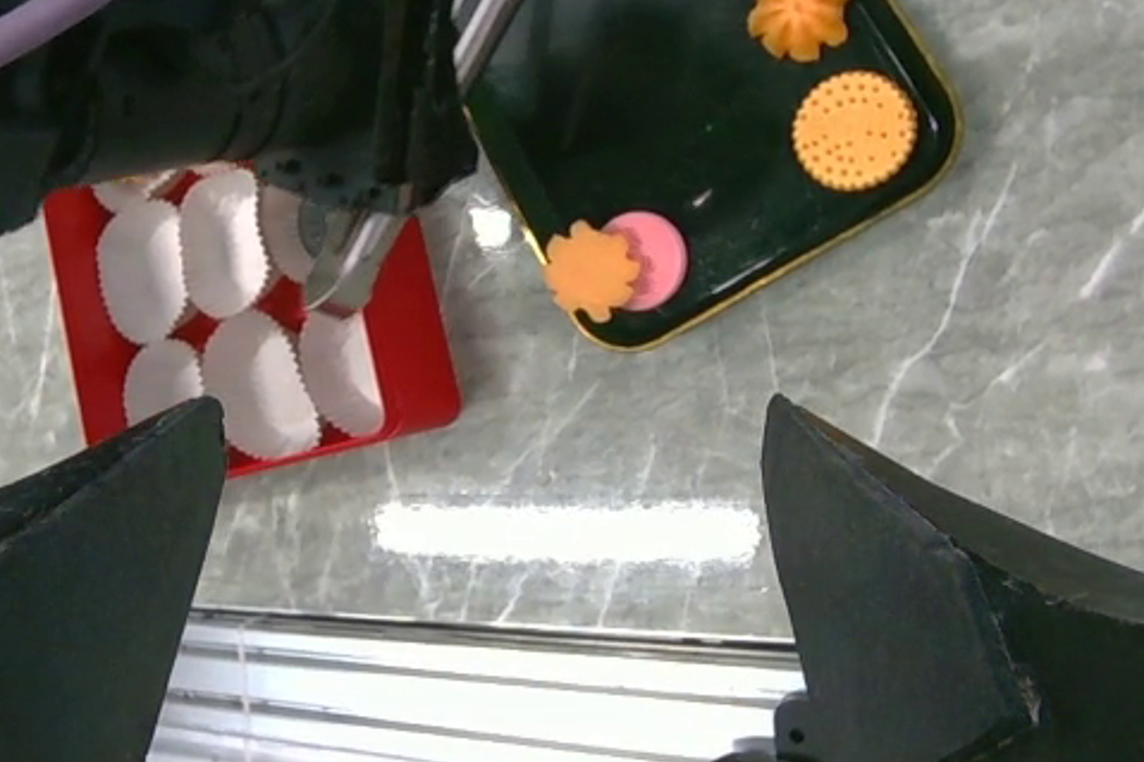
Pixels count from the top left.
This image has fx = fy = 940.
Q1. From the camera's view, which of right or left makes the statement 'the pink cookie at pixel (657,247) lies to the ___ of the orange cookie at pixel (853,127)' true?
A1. left

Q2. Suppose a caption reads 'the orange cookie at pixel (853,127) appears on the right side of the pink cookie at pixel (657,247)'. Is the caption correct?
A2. yes

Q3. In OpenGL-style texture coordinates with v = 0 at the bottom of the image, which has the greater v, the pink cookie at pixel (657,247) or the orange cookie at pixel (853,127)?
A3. the orange cookie

